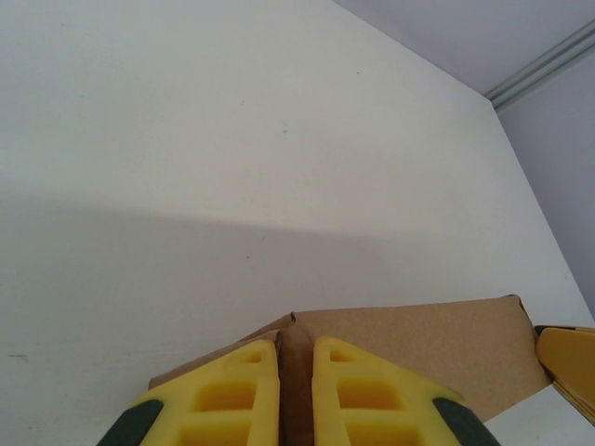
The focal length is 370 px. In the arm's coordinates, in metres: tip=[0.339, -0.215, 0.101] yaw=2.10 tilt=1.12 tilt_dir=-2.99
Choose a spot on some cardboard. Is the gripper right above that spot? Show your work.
Cardboard: at (471, 346)
Going straight down, the gripper lands at: (301, 358)
Gap right in the image ≈ 0.082 m
Gap up in the image ≈ 0.012 m
Image right, in the arm's axes = (cos(yaw), sin(yaw)) = (cos(2.10), sin(2.10)) = (-0.505, 0.863)
Image up, in the arm's axes = (-sin(yaw), cos(yaw)) = (-0.863, -0.505)
Move = gap right * image right + gap up * image up = 0.082 * (-0.505, 0.863) + 0.012 * (-0.863, -0.505) = (-0.052, 0.065) m
New position = tip + move = (0.339, -0.215) + (-0.052, 0.065) = (0.287, -0.150) m
Distance to move = sqrt((-0.052)^2 + 0.065^2) = 0.083 m
Lined up (within 0.02 m)? 0.083 >= 0.02, so no
